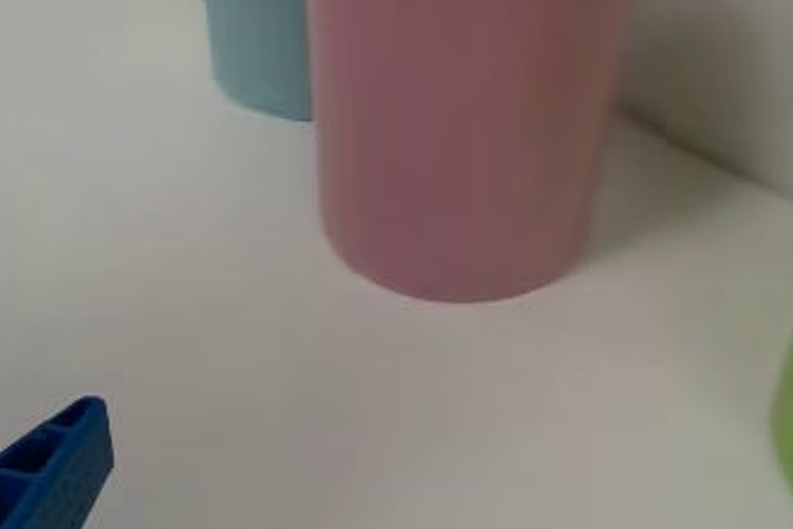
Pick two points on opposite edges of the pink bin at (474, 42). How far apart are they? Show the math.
Physical size ~ 14.1 cm
Edge pixels: (309, 29), (624, 29)
Size in pixels = 624 - 309 = 315 px
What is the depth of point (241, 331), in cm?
44.5
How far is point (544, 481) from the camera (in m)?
0.387
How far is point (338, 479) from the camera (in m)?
0.382
